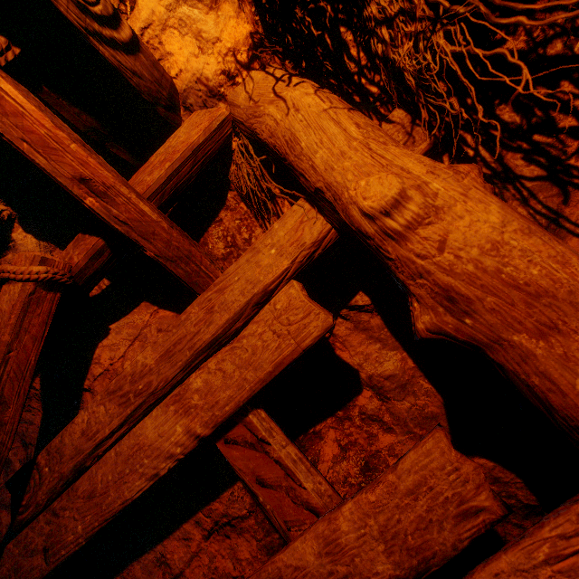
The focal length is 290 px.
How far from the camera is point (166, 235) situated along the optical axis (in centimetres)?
133

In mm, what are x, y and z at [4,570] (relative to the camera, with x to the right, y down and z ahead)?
(-1311, 1294, 1334)

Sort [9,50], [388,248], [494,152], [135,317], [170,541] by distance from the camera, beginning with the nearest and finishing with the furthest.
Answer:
[388,248] → [9,50] → [494,152] → [170,541] → [135,317]

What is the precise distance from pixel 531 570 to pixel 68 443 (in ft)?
5.93

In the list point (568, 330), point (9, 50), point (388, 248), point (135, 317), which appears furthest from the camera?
point (135, 317)

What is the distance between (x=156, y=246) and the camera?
1342 millimetres

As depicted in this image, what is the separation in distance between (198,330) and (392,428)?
1.03 metres

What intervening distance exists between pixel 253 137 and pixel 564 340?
1279mm

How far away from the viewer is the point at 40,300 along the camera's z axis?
1.33 m

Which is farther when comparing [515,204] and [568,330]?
[515,204]

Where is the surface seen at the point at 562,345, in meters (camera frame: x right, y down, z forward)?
(0.59, 0.12, 0.63)

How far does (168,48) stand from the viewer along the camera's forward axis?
125 cm

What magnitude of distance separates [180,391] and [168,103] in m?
1.34

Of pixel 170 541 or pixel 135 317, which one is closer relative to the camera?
pixel 170 541

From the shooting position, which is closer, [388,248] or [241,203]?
[388,248]

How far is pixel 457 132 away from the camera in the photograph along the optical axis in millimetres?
1397

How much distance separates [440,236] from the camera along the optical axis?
29.3 inches

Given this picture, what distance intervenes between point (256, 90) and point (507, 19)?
85 cm

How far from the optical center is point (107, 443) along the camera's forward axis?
4.42ft

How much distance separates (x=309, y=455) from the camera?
1426mm

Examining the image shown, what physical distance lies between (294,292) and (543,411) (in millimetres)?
804

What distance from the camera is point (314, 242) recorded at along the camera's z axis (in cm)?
120

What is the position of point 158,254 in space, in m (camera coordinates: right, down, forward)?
(-0.61, -0.16, 1.36)
